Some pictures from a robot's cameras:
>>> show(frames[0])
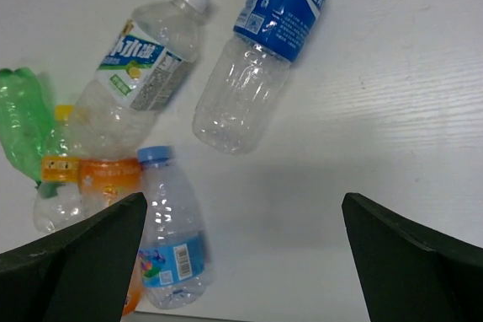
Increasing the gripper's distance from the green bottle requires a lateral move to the right.
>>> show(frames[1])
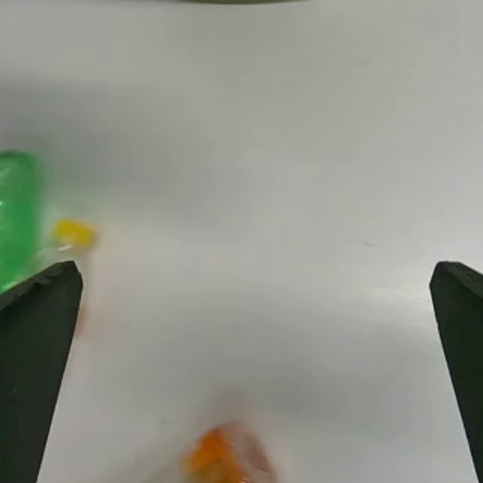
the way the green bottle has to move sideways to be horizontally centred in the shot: right.
